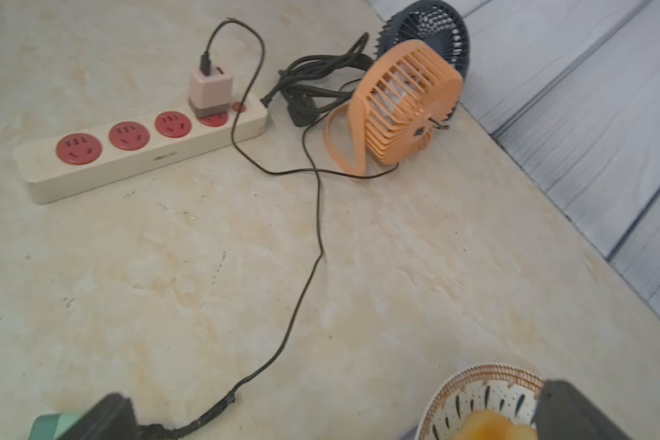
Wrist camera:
With pixel x growing to the right, is the x of the cream power strip at (x=129, y=166) minus the x of the orange desk fan at (x=407, y=102) negative or positive? negative
Would a gripper entering from the right border of the photo reach the cream power strip at (x=129, y=166) sooner than one entering from the left border? no
Along the camera's left-right direction, which way would the pink adapter at (x=209, y=90) have to move to get closer to the orange desk fan at (x=407, y=102): right or left? right
